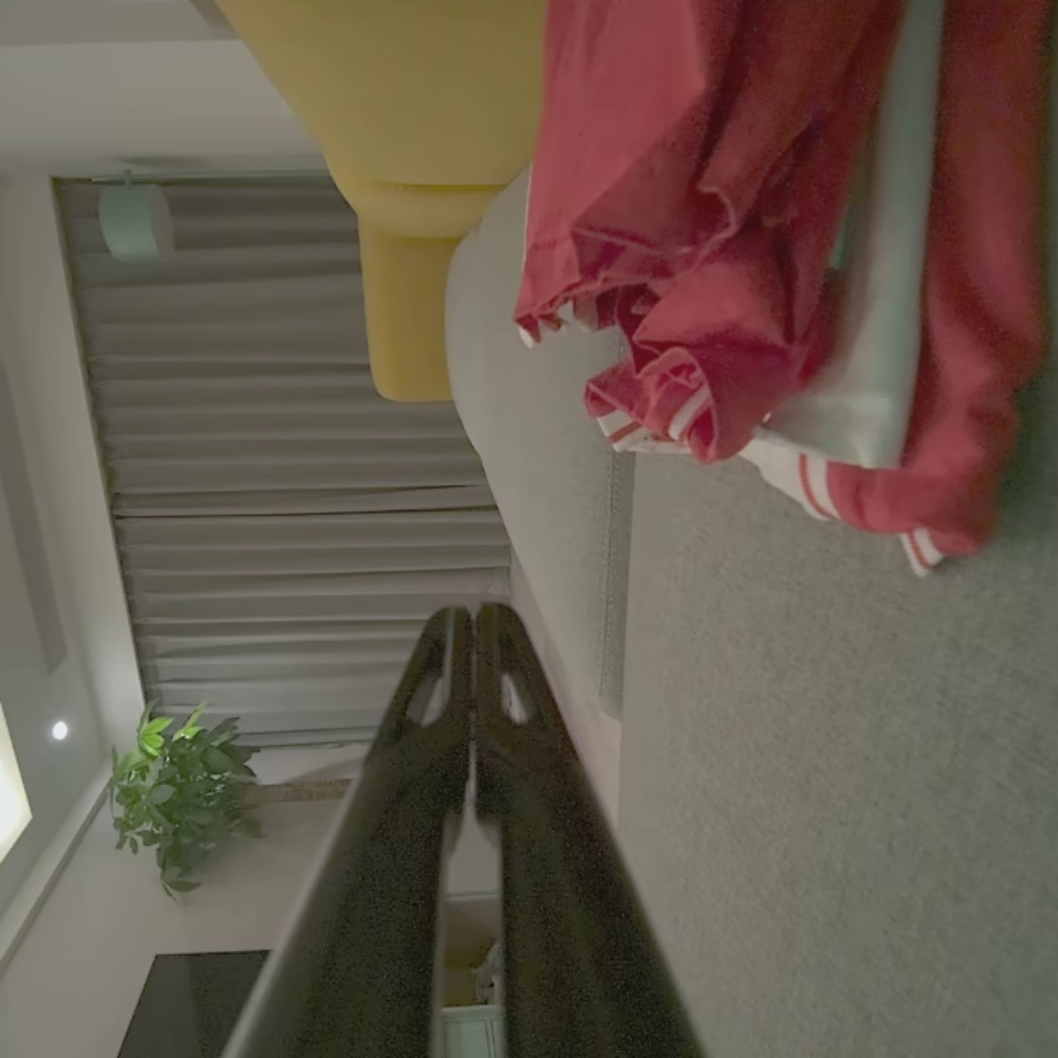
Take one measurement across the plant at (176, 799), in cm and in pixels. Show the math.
True size ≈ 56.2 cm
Endpoints: (116, 804), (244, 794)
Apparent size = sqrt((244 - 116)^2 + (804 - 794)^2) = 128 px
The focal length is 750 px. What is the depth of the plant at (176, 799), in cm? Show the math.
Distance from the camera = focal length * true size / apparent size = 750 * 56.2 / 128 = 329.3 cm
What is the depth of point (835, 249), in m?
0.153
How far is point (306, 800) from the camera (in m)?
3.764
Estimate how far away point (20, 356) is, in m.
3.468
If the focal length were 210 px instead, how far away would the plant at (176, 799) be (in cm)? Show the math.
Distance from the camera = focal length * true size / apparent size = 210 * 56.2 / 128 = 92.2 cm
